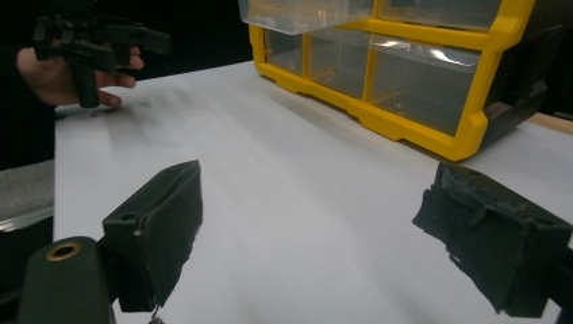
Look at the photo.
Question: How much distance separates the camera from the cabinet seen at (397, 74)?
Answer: Approximately 12.3 in.

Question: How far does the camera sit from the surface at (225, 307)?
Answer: Approximately 6.9 in.

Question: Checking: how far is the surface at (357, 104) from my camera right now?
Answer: Approximately 14.3 in.

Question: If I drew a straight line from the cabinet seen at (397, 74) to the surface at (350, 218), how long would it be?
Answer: Approximately 6.8 in.

